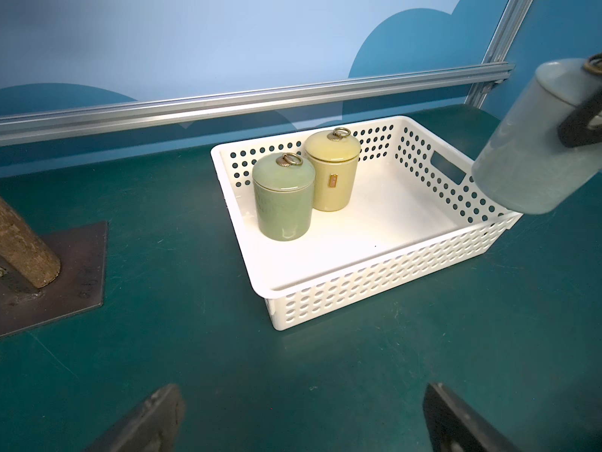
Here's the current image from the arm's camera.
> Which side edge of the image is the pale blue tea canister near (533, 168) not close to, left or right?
left
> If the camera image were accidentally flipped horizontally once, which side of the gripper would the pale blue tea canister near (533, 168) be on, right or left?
left
